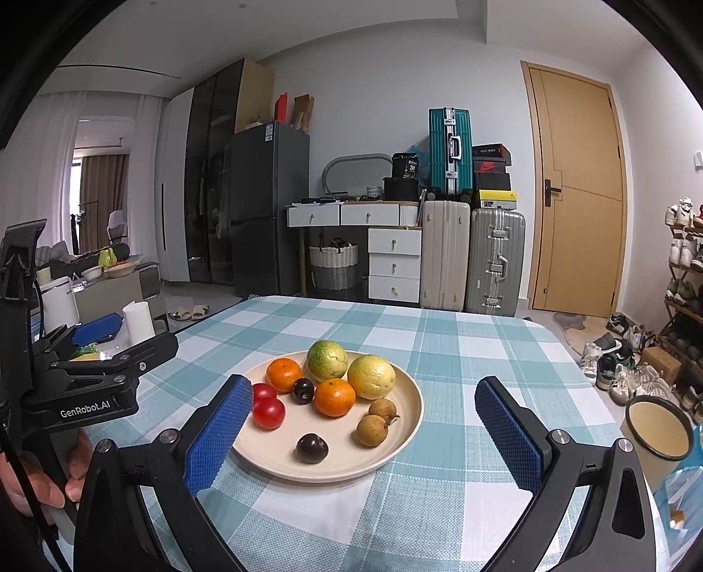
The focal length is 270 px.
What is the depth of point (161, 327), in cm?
146.8
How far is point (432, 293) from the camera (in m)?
1.898
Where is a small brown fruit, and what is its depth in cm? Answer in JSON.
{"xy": [372, 430], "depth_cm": 21.5}
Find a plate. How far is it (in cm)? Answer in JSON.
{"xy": [267, 449], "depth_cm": 20.6}
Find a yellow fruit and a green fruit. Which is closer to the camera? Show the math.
Yellow fruit: at (372, 376), depth ≈ 26.9 cm
Green fruit: at (328, 362), depth ≈ 29.7 cm
Comparison: 26.9 < 29.7
Closer to the camera: yellow fruit
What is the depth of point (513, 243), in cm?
166.4
